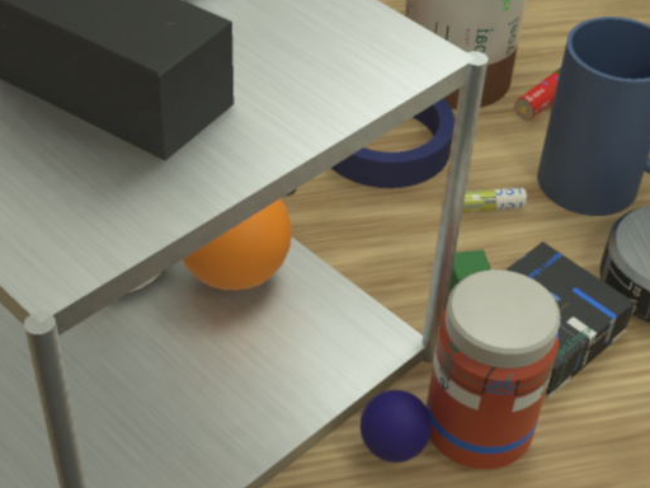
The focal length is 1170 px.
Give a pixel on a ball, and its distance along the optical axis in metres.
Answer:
(395,426), 0.624 metres

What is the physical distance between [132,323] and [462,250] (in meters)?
0.223

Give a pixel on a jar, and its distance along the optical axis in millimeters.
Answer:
(491, 367), 588 millimeters

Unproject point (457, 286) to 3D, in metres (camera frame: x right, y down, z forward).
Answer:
(0.069, 0.022, 0.606)

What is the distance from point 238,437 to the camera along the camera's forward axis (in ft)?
2.112

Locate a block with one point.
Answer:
(106, 48)

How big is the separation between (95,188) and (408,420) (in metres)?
0.234

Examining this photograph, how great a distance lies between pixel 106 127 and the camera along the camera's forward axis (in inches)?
19.70

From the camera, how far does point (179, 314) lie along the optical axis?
70.6 centimetres

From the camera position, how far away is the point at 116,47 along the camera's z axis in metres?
0.470

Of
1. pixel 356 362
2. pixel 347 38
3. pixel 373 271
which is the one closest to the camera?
pixel 347 38

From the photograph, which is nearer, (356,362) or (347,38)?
(347,38)

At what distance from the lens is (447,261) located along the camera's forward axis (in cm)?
64.2

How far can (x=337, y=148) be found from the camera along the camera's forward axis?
50.7cm

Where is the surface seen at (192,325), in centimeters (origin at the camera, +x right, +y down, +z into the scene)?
(-8.0, 4.9, 70.0)

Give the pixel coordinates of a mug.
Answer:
[613,116]

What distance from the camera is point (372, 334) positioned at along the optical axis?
701 mm

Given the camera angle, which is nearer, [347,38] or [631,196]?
[347,38]

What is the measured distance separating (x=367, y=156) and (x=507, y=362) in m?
0.256

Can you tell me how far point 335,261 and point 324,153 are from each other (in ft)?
0.867

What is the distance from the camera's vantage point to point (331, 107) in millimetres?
522
